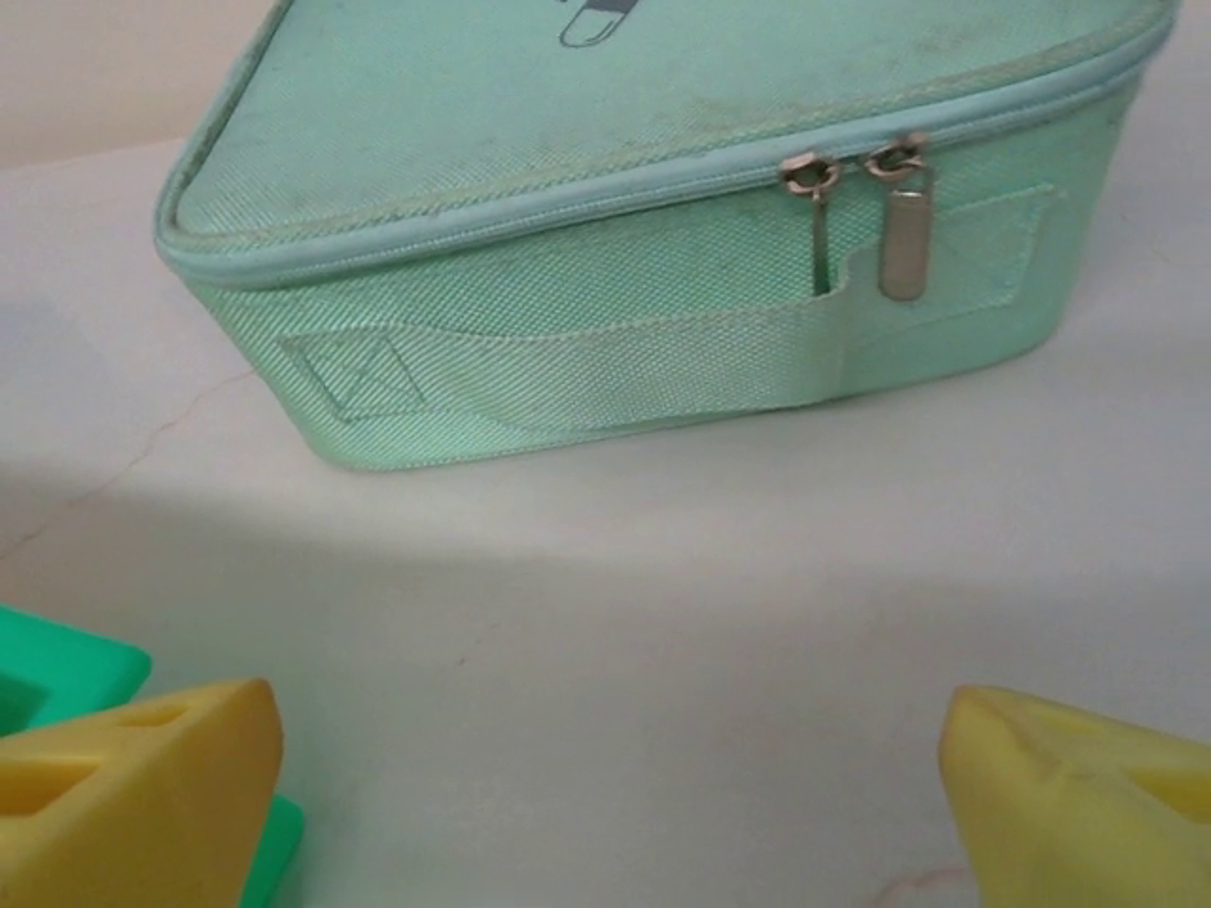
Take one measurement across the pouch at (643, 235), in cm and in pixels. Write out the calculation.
Real size ≈ 23.5 cm
Endpoints: (154, 235), (1083, 235)
Apparent size = 1083 − 154 = 929 px
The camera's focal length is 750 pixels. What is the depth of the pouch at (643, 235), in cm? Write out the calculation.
Distance from the camera = focal length × real size ÷ apparent size = 750 × 23.5 ÷ 929 = 19.0 cm
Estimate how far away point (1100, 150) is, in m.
0.167
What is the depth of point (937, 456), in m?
0.198
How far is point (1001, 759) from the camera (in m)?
0.081
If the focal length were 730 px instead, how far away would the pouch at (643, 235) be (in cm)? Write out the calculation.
Distance from the camera = focal length × real size ÷ apparent size = 730 × 23.5 ÷ 929 = 18.5 cm
